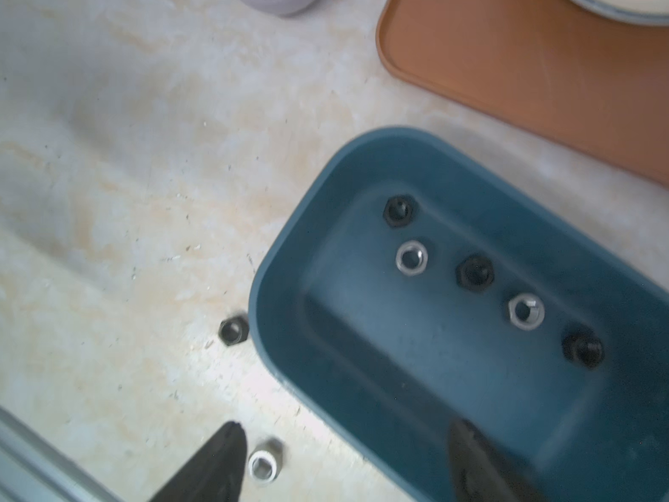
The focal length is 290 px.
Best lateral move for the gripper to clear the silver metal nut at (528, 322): left.
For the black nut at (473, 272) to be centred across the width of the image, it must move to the left.
